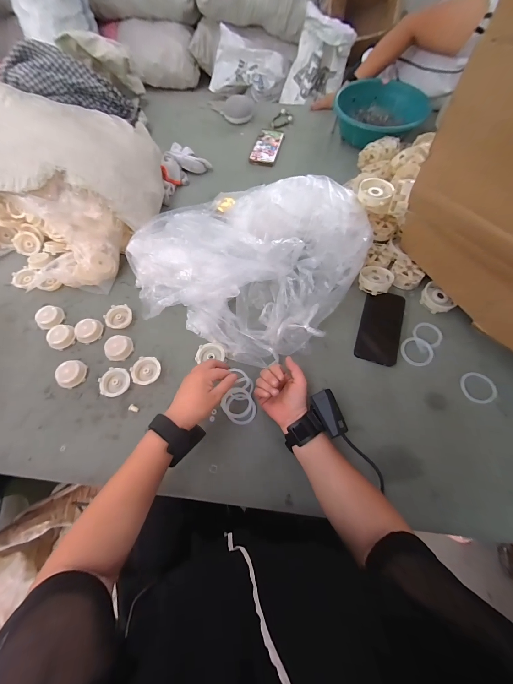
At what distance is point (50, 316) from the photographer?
0.554m

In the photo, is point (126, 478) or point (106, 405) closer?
point (126, 478)

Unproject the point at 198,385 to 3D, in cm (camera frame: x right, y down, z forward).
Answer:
(-8.7, 6.5, 39.3)

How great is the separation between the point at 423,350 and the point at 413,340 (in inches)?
1.06

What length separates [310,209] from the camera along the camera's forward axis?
0.557m

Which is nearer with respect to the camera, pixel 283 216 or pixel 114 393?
pixel 114 393

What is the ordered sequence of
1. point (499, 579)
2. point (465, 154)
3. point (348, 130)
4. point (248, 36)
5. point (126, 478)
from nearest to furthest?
point (126, 478), point (465, 154), point (348, 130), point (499, 579), point (248, 36)

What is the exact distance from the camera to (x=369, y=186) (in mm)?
551

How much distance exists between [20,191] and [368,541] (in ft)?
3.012

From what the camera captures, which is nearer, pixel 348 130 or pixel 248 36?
pixel 348 130

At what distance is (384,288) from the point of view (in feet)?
1.798

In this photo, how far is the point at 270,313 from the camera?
0.485 metres

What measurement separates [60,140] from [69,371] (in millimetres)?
500

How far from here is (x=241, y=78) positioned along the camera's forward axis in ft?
6.618

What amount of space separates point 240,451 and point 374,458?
0.233 meters

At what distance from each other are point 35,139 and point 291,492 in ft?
2.887

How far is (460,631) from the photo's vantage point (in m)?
0.232

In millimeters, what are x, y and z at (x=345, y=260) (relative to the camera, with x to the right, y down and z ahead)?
(185, -170, 551)

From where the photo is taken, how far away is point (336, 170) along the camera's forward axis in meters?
0.755

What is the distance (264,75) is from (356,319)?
230.1 cm

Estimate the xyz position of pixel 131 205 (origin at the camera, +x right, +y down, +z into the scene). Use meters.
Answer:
(-0.277, -0.303, 0.582)

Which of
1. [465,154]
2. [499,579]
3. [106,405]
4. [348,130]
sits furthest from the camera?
[499,579]

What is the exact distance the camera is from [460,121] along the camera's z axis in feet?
1.175
